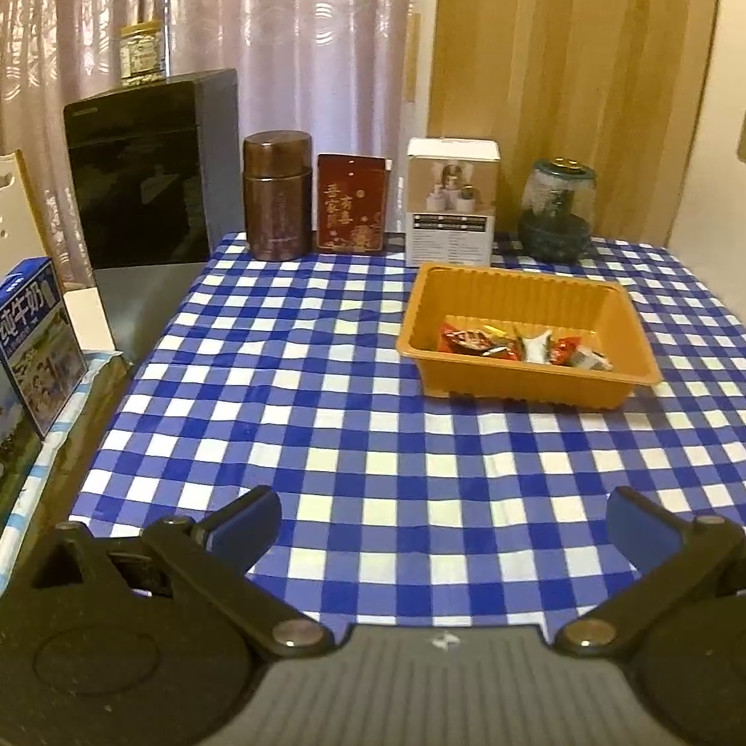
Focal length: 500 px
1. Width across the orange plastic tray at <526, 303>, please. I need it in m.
0.272 meters
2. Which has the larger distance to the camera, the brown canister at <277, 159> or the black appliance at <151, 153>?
The black appliance
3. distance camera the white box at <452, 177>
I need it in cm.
68.1 centimeters
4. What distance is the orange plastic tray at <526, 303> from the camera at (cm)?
64.8 centimeters
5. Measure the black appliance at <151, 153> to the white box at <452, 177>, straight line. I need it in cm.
60.0 centimeters
